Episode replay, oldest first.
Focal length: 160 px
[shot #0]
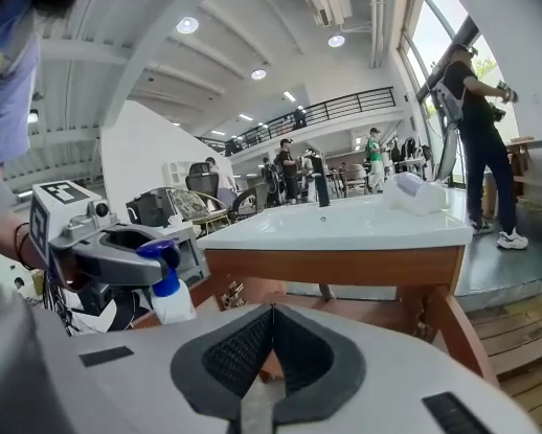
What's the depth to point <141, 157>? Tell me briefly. It's about 2.9 m away.
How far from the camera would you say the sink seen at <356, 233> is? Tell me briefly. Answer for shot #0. Approximately 0.2 m.
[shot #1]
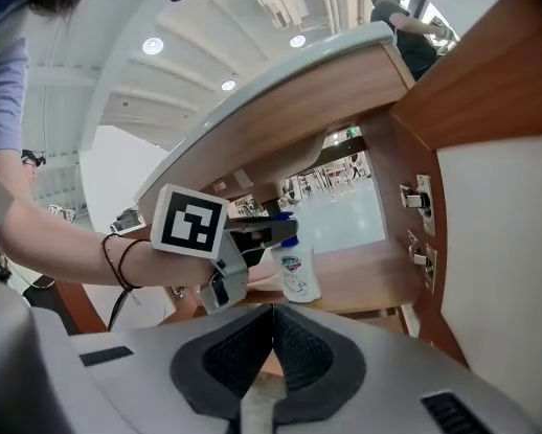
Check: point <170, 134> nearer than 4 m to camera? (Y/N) N
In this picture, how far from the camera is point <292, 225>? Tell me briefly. About 0.2 m from the camera.
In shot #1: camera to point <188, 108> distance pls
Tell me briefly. 6.1 m from the camera.
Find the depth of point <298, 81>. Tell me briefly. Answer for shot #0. That's 5.6 m.
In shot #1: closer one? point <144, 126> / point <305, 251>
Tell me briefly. Looks like point <305, 251>.
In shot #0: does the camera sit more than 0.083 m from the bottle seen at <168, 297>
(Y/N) Y
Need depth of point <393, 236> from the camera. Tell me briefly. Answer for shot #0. Approximately 0.2 m.
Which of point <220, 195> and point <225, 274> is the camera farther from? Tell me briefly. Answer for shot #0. Looks like point <220, 195>.
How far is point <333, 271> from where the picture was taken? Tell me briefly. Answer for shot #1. It's 0.3 m away.
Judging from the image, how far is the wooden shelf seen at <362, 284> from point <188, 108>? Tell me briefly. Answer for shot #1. roughly 8.7 m
